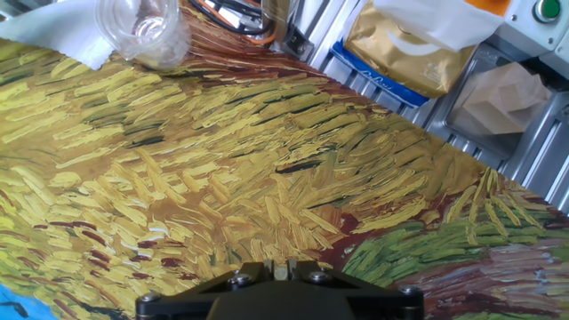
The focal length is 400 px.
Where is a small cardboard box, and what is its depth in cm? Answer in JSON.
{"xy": [502, 93], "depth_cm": 46.4}
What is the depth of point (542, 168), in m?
0.559
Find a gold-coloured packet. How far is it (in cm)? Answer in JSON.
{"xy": [413, 49], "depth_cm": 46.1}
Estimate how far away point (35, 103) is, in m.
0.509
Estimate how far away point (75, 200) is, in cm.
51.3
